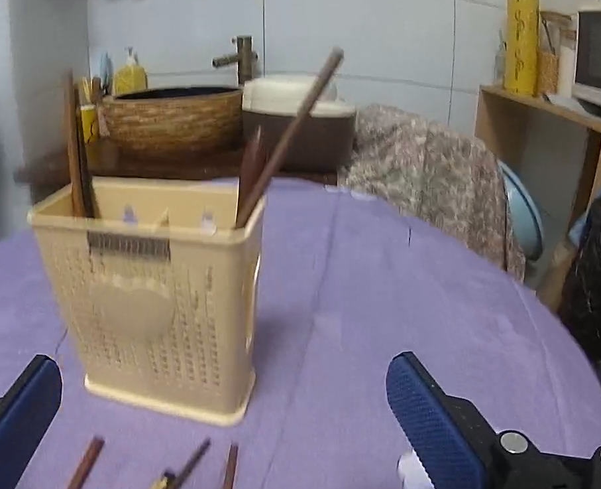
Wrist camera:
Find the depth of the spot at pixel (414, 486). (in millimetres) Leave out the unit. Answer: 231
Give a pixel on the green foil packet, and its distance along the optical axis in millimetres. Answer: no green foil packet in view
